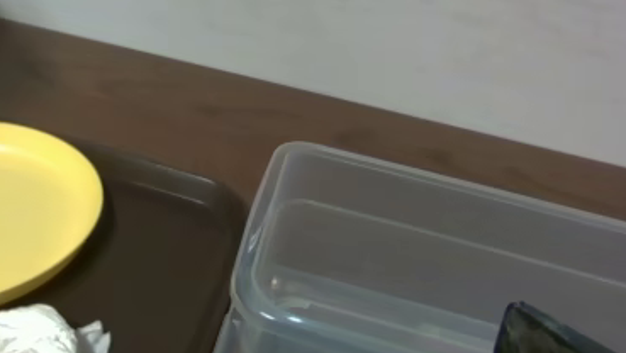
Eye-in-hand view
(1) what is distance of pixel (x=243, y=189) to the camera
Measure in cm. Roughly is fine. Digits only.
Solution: 42
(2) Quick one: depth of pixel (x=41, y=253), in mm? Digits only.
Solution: 303
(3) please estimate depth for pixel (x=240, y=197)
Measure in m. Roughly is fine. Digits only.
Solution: 0.39
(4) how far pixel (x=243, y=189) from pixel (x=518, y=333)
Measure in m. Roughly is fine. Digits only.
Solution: 0.34
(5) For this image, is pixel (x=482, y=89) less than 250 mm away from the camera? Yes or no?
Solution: No.
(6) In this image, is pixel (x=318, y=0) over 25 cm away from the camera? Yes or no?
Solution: Yes.
